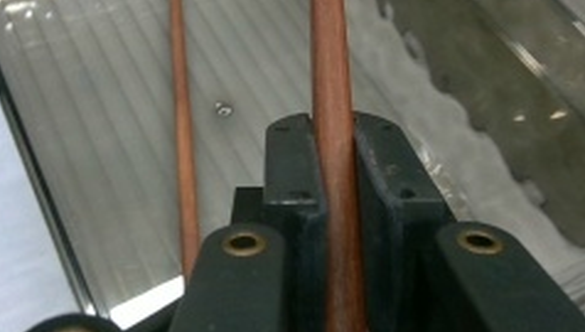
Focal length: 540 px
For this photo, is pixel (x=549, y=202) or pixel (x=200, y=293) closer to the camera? pixel (x=200, y=293)
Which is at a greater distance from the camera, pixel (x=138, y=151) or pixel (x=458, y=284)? pixel (x=138, y=151)
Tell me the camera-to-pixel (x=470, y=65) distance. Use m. 0.198 m
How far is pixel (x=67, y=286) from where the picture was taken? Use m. 0.190 m
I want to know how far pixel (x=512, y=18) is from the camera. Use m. 0.211 m
